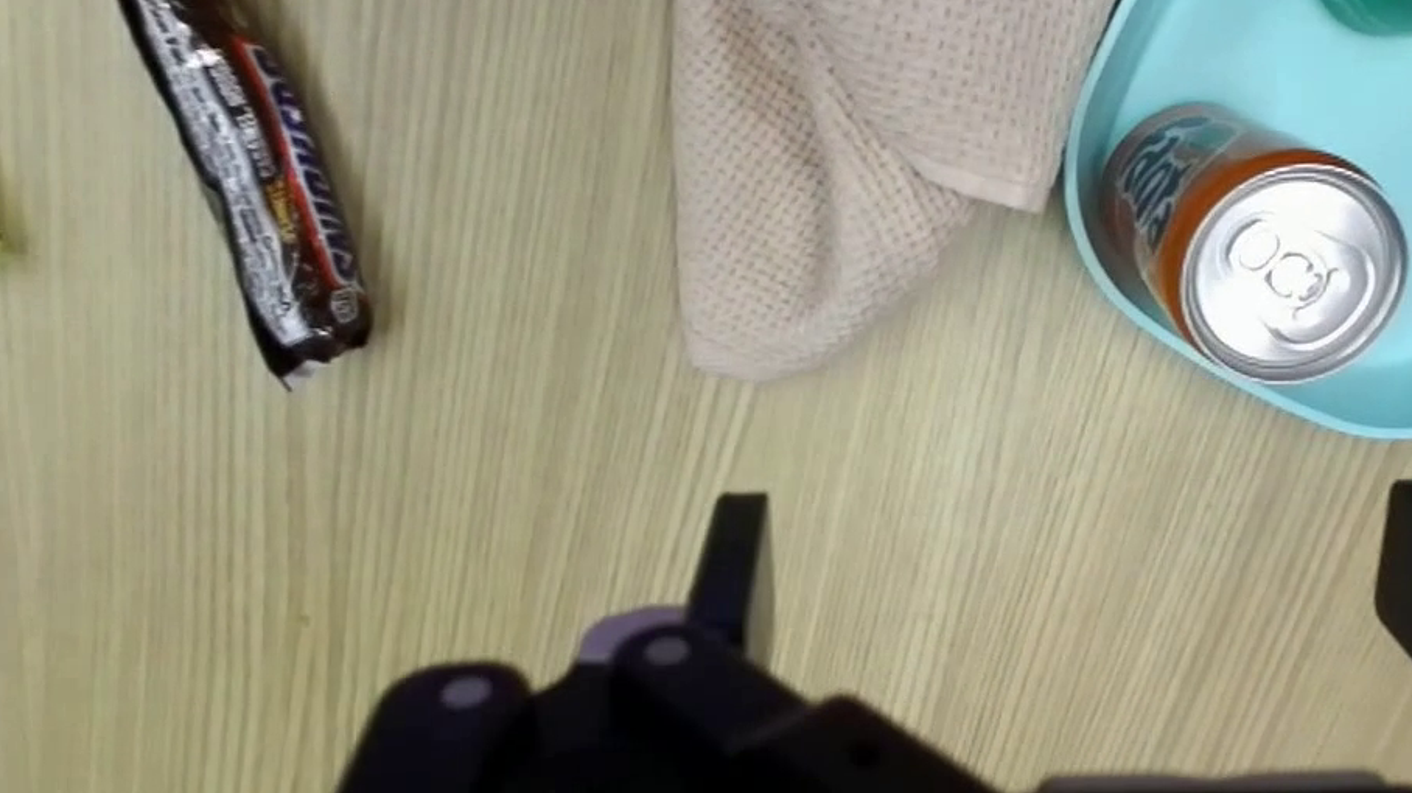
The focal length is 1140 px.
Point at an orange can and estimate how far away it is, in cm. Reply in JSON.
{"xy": [1251, 224], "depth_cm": 26.5}
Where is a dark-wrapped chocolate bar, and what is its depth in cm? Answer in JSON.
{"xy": [213, 69], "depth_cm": 32.4}
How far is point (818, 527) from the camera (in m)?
0.409
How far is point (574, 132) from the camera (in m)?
0.358
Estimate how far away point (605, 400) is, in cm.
39.0
